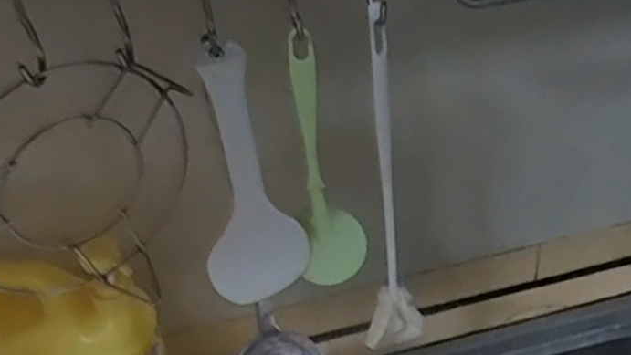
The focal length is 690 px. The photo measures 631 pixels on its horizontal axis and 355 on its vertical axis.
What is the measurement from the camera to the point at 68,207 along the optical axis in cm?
60.0

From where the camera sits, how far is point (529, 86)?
0.65 meters

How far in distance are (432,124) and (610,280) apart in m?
0.32

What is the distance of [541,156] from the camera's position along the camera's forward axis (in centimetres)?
71.2

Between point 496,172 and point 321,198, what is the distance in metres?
0.31

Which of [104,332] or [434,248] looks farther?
[434,248]

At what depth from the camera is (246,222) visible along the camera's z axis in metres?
0.44

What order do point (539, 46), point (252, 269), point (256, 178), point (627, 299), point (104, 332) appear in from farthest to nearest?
point (627, 299) → point (539, 46) → point (104, 332) → point (252, 269) → point (256, 178)

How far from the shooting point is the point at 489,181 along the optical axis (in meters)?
0.71

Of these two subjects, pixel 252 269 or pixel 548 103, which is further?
pixel 548 103

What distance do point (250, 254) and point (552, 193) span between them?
1.349 feet

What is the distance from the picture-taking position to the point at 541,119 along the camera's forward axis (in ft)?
2.24

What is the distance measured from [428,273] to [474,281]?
0.06 m

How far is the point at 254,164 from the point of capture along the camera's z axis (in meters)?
0.40

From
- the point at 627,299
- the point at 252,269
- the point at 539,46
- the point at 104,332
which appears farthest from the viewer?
the point at 627,299

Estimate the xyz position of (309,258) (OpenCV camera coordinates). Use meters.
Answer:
(-0.004, 0.056, 0.477)

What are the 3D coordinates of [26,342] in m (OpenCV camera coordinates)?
(-0.230, 0.132, 0.547)

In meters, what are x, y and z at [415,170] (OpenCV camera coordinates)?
(0.099, -0.007, 0.674)

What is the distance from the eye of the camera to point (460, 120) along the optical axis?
25.81 inches

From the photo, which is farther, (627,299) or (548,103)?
(627,299)

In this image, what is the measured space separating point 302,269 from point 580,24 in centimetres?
33.0

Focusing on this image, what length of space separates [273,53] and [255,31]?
1.8 centimetres

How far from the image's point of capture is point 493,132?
0.67m
